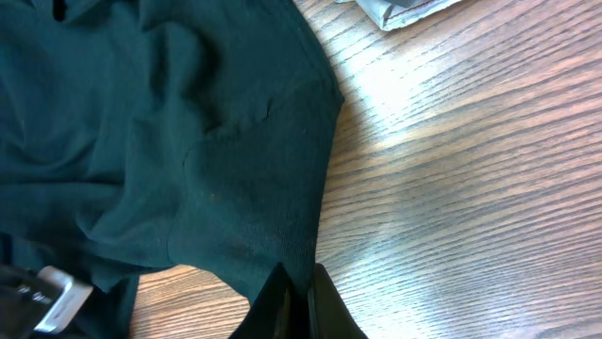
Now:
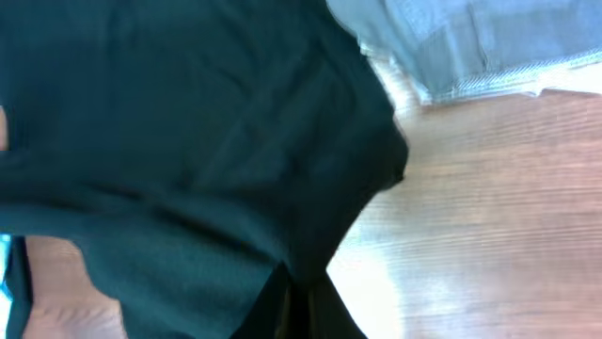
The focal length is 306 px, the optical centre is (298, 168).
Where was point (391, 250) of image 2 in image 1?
[399, 263]
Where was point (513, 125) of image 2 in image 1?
[535, 30]
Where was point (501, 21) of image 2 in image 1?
out of view
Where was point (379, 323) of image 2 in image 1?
out of view
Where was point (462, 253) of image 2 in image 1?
[507, 247]
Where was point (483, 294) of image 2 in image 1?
[561, 306]
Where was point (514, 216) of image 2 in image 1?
[576, 171]
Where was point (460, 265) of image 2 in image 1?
[509, 266]
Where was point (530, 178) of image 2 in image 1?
[589, 104]
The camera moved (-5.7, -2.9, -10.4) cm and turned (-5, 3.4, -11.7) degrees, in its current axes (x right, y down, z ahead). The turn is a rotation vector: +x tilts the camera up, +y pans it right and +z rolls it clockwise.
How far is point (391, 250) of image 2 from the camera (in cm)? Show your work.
Same point in image 1: (399, 263)
Lens distortion: small
Corrected for the turn = (399, 263) rotated by (5, -3.4, 11.7) degrees = (359, 249)
Shift in x = 359 - 391 = -32 px
Pixels from centre = 359 - 298 = 61 px
Depth = (focal length * move right - pixels from centre * move ahead) / shift = (306 * (-5.7) - 61 * (-10.4)) / (-32) = (-1744.2 - (-634.4)) / (-32) = -1109.8 / (-32) = 34.7 cm
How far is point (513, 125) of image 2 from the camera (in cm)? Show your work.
Same point in image 1: (535, 30)
Lens distortion: small
Corrected for the turn = (535, 30) rotated by (5, -3.4, 11.7) degrees = (540, 54)
Shift in y = 54 - 125 = -71 px
Pixels from centre = 54 - 168 = -114 px
Depth = (focal length * move down - pixels from centre * move ahead) / shift = (306 * (-2.9) - (-114) * (-10.4)) / (-71) = (-887.4 - 1185.6) / (-71) = -2073 / (-71) = 29.2 cm
